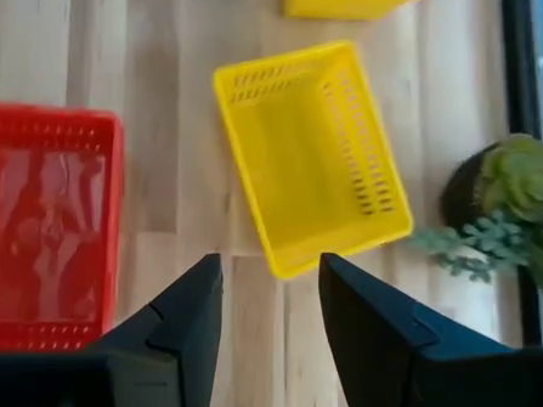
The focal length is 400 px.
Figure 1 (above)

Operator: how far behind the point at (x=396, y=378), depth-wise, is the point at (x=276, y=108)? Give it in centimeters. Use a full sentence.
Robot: Relative to the camera, the point at (x=276, y=108) is deeper than the point at (x=396, y=378) by 27.8 cm.
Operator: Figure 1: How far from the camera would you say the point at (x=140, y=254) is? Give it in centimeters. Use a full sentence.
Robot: The depth of the point at (x=140, y=254) is 30.1 cm.
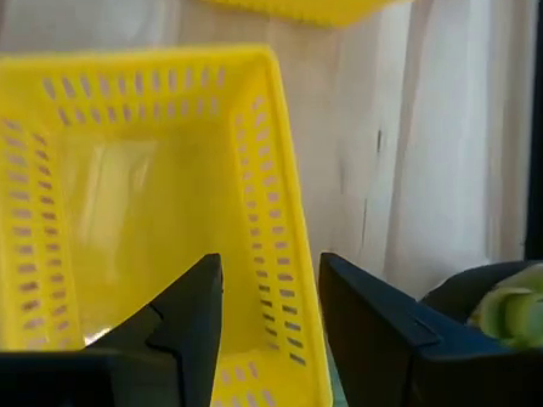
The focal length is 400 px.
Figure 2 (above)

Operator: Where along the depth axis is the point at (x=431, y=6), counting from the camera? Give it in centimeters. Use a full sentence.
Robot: The camera sees the point at (x=431, y=6) at a depth of 27.4 cm.
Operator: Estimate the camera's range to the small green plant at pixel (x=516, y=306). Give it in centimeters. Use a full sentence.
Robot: Along the camera's viewing axis, the small green plant at pixel (x=516, y=306) is 16.9 cm out.
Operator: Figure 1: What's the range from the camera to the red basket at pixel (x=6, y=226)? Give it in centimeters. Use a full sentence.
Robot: The red basket at pixel (x=6, y=226) has a depth from the camera of 27.3 cm.
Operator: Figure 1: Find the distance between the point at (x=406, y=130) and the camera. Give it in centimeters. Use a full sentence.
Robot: Looking through the camera, the point at (x=406, y=130) is about 38.3 cm away.
